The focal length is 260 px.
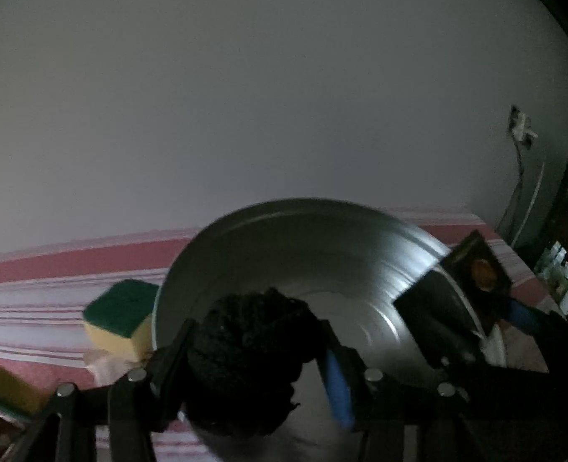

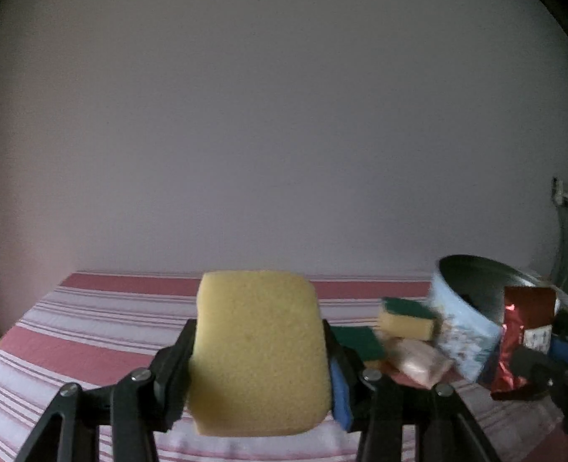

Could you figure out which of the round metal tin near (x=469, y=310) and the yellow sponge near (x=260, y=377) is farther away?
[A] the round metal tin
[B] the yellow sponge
[A] the round metal tin

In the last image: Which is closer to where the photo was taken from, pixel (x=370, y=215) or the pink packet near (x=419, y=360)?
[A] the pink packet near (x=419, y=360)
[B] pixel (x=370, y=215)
[A] the pink packet near (x=419, y=360)

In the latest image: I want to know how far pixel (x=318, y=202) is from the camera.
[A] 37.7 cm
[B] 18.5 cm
[A] 37.7 cm

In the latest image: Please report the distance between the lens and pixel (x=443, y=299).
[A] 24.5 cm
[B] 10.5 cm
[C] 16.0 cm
[A] 24.5 cm

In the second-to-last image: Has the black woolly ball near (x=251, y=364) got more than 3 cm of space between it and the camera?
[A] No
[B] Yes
[B] Yes

